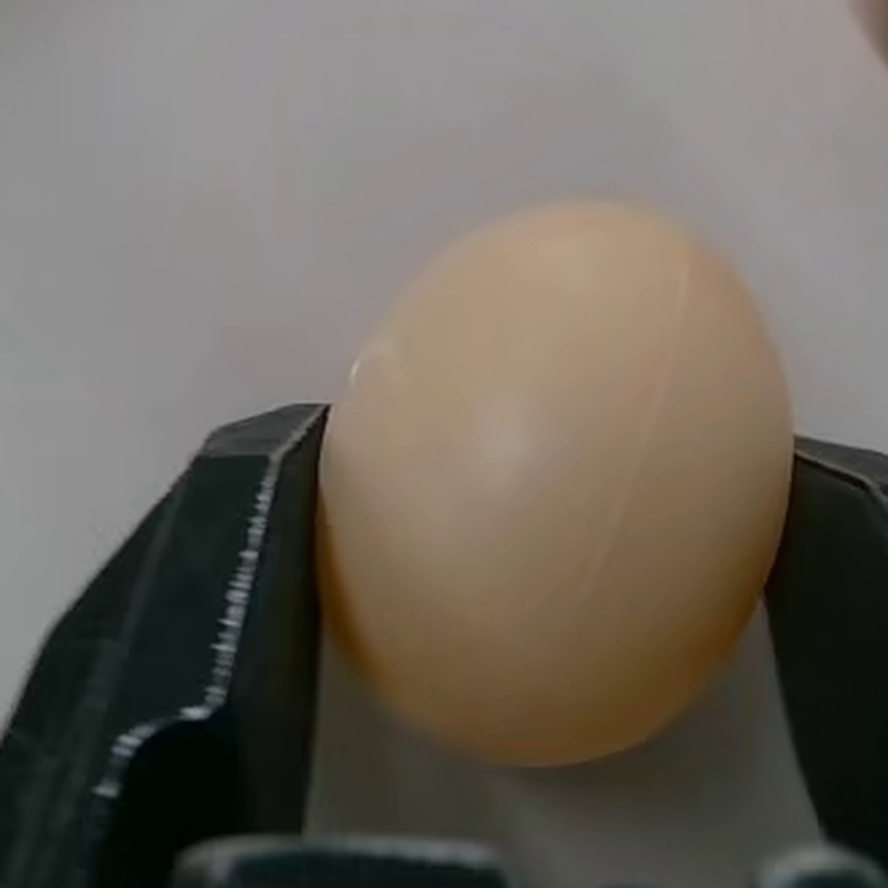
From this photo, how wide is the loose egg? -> ~1.5 inches
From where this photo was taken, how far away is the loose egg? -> ~3.0 inches
